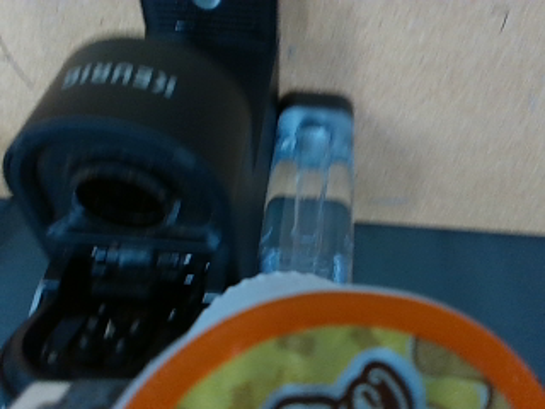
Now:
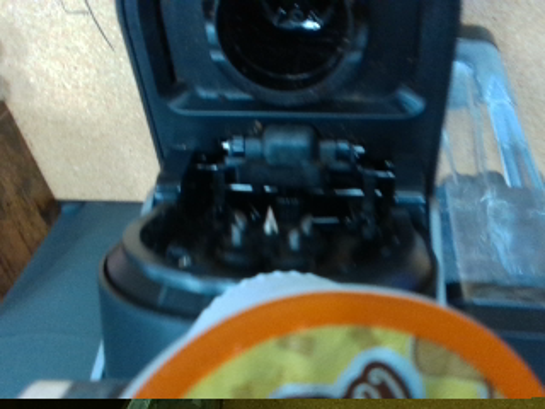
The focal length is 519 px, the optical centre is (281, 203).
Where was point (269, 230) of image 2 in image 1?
[106, 336]
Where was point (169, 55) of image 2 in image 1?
[48, 201]
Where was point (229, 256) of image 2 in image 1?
[79, 356]
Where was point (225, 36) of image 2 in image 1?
[86, 196]
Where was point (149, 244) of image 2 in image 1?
[30, 354]
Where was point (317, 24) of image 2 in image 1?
hidden
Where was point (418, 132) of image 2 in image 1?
[221, 253]
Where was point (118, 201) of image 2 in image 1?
hidden
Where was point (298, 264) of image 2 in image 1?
[122, 366]
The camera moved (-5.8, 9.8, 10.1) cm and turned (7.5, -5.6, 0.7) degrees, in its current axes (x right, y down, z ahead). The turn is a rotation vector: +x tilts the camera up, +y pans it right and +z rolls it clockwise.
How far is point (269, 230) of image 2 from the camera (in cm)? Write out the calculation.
In image 1: (106, 336)
Lens distortion: small
Without the rotation = (106, 336) rotated by (-7.5, 5.6, -0.7) degrees = (157, 408)
Parallax in y = 408 - 230 = 178 px
Pixels from centre = 408 - 203 = 205 px
Depth = (focal length * move down - pixels from centre * move ahead) / parallax = (519 * 9.8 - 205 * 10.1) / 178 = (5086.2 - 2070.5) / 178 = 3015.7 / 178 = 16.9 cm
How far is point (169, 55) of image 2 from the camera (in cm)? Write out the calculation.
In image 1: (48, 201)
Lens distortion: small
Without the rotation = (48, 201) rotated by (-7.5, 5.6, -0.7) degrees = (105, 271)
Parallax in y = 271 - 55 = 216 px
Pixels from centre = 271 - 203 = 68 px
Depth = (focal length * move down - pixels from centre * move ahead) / parallax = (519 * 9.8 - 68 * 10.1) / 216 = (5086.2 - 686.8) / 216 = 4399.4 / 216 = 20.4 cm
